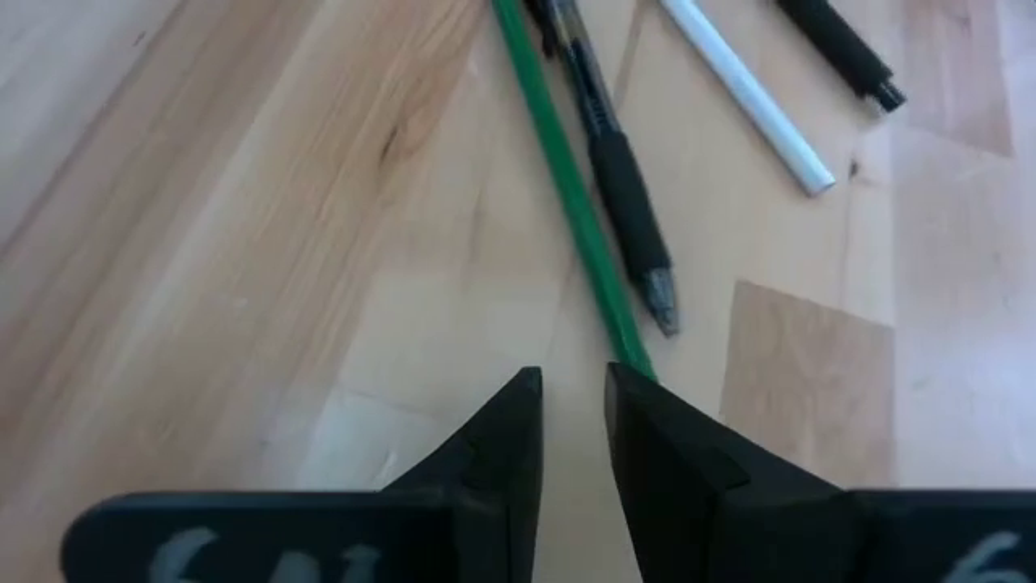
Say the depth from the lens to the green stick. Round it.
13 cm

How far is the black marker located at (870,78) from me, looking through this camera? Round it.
17 cm

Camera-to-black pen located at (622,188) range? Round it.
14 cm

